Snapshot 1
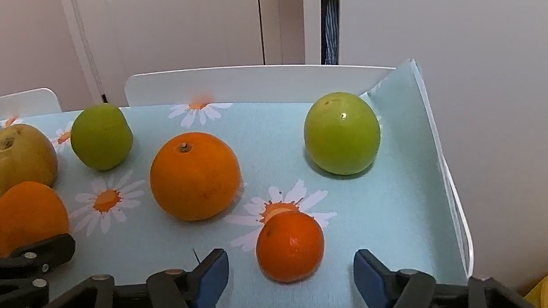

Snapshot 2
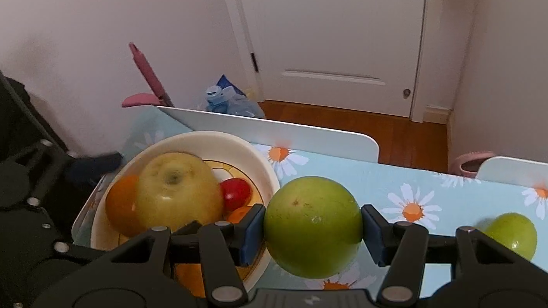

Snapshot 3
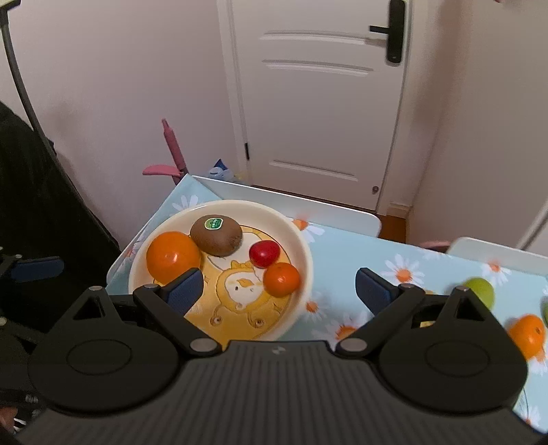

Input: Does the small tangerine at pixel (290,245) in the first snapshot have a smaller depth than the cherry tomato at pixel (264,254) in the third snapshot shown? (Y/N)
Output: Y
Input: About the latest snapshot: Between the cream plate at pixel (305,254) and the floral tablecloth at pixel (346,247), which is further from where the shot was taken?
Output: floral tablecloth
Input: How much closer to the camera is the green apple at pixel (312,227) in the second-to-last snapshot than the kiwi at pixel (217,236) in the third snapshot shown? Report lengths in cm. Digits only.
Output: 17
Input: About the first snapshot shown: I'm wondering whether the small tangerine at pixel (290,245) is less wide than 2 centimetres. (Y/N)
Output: N
